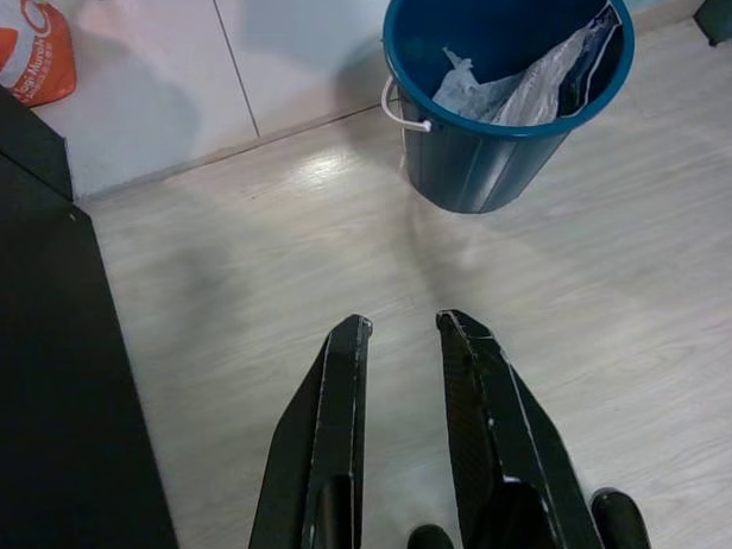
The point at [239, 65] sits 93.8 cm from the camera.
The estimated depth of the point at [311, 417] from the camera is 7.3 cm.
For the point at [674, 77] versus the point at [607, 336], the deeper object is the point at [674, 77].
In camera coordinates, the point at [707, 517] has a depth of 67.0 cm.
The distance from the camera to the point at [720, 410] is 69.4 cm.
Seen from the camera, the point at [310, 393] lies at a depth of 7.8 cm.
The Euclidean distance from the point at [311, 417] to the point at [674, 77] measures 106.1 cm.
